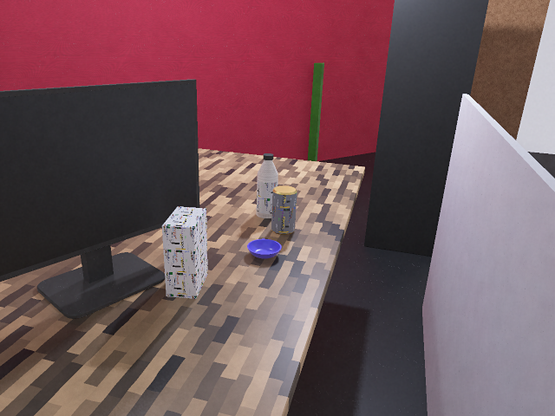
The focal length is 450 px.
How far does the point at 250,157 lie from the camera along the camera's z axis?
1.939 m

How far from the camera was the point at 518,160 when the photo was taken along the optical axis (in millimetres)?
827

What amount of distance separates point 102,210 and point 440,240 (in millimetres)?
1291

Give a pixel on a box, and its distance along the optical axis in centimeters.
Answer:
[185,251], 87.3 centimeters

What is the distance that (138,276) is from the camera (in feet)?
3.176

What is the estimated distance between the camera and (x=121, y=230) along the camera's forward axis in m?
0.945

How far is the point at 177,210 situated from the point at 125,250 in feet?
0.838

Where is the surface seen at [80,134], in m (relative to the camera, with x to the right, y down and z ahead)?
(-0.364, -0.135, 0.821)

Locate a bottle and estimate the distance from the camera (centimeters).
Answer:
(265,186), 128.0 centimeters

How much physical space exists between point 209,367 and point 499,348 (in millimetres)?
503

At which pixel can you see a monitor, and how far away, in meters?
[93, 183], 0.867 meters

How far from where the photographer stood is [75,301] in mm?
872

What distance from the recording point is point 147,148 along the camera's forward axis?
3.078 ft

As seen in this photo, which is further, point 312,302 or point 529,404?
point 312,302

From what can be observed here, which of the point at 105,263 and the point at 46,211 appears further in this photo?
the point at 105,263

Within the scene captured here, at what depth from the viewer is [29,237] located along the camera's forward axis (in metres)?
0.804

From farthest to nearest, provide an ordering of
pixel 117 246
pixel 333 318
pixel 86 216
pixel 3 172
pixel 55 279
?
1. pixel 333 318
2. pixel 117 246
3. pixel 55 279
4. pixel 86 216
5. pixel 3 172

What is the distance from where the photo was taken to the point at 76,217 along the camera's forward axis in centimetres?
86.1

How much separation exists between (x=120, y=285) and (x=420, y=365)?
4.038 ft

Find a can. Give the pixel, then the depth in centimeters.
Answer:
(284,210), 118.5 centimeters

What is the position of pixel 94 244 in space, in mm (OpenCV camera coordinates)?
(-372, 75, 907)
